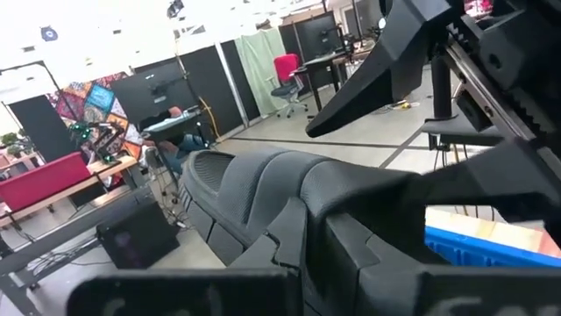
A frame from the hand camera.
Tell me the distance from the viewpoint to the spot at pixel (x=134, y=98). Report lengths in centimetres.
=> Approximately 275.5 cm.
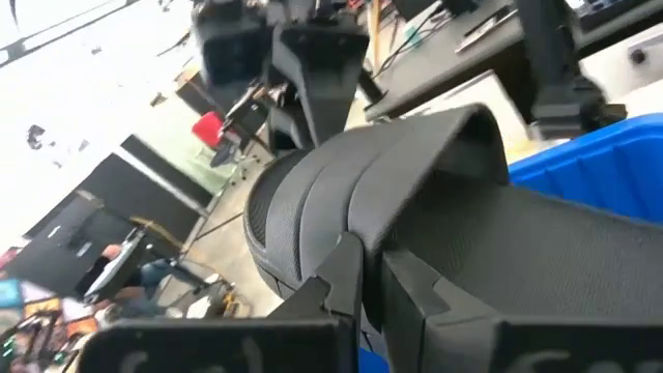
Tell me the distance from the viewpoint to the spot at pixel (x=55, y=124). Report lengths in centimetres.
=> Approximately 424.2 cm.
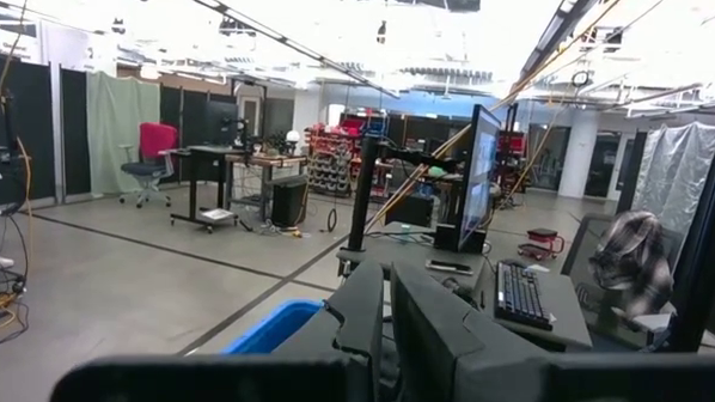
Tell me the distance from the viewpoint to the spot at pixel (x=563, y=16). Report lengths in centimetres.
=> Approximately 298.8 cm.
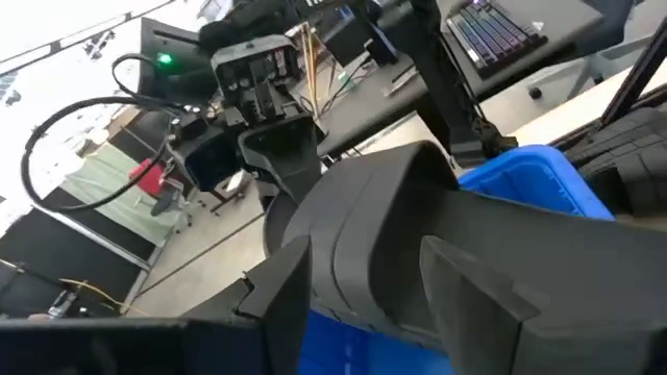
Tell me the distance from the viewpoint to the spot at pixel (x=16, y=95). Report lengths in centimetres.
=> Approximately 392.7 cm.
